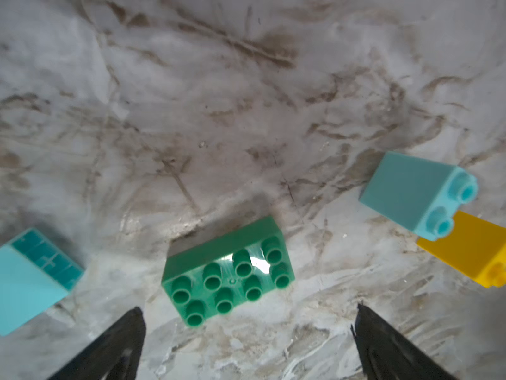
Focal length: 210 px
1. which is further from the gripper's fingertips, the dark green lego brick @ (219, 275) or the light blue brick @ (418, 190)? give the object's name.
light blue brick
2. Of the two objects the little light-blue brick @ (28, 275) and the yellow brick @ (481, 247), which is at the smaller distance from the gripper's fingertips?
little light-blue brick
